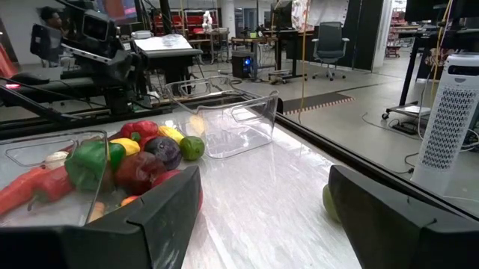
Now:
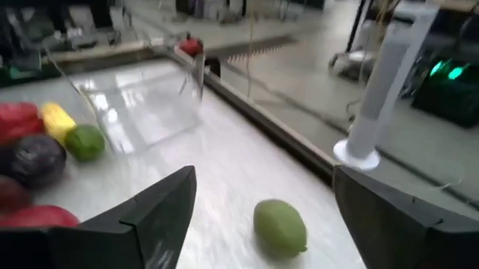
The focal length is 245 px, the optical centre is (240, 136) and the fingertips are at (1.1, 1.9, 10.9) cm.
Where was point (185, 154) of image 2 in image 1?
[261, 160]
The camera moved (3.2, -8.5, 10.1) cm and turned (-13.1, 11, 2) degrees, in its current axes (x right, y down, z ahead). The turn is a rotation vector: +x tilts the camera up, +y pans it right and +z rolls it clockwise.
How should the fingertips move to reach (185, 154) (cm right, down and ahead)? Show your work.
Match in image 1: (261, 160)
Lens distortion: small
Corrected for the turn = (261, 160) rotated by (13.1, -11, -2) degrees = (213, 104)
Disparity in y = 104 - 154 = -50 px
Pixels from centre = 104 - 136 = -32 px
Depth = (focal length * move down - pixels from centre * move ahead) / disparity = (245 * (-8.5) - (-32) * 10.1) / (-50) = (-2082.5 - (-323.2)) / (-50) = -1759.3 / (-50) = 35.2 cm
Right of the camera = (x - centre x) * depth / focal length = (185 - 240) * 35.2 / 245 = -7.9 cm
Down from the camera = (y - centre y) * depth / focal length = (154 - 136) * 35.2 / 245 = 2.6 cm
From the fingertips = (right, down, depth) - fingertips = (-7.9, 2.6, 35.2) - (1.1, 1.9, 10.9) = (-9.0, 0.7, 24.3) cm
Between the fingers? no
